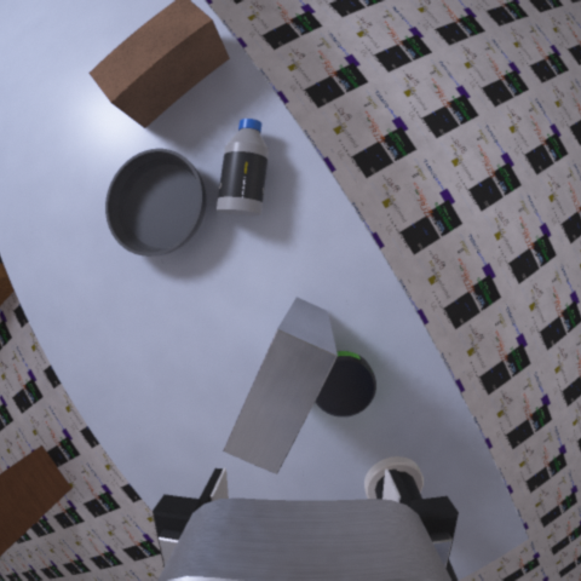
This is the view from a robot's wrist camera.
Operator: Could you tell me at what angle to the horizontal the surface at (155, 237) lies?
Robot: 0°
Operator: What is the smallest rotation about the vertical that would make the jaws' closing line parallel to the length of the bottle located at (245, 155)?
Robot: 84°
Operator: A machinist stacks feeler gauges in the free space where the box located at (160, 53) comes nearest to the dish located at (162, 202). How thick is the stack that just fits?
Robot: 5.5 centimetres
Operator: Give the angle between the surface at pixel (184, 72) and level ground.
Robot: 90°
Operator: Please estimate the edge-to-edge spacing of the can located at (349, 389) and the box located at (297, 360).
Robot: 1.7 centimetres
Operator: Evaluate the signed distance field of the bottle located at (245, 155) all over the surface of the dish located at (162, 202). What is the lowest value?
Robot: 1.7 centimetres
